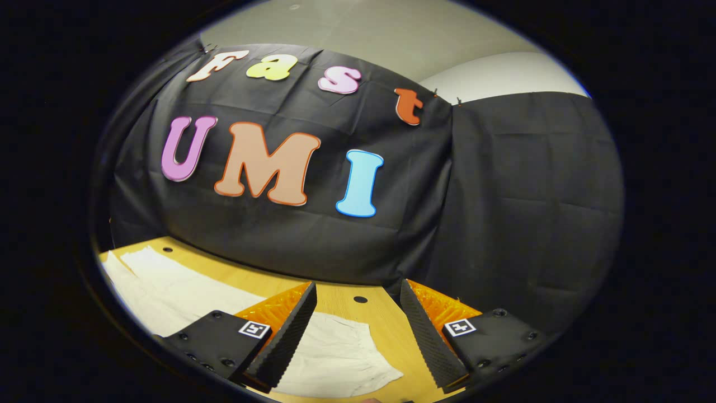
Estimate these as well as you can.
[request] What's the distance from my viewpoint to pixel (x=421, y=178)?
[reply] Around 31 in.
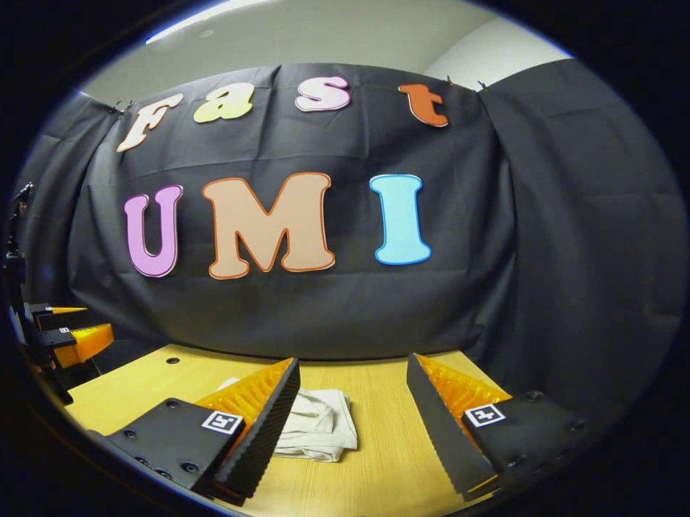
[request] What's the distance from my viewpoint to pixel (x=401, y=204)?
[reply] Around 25 in.
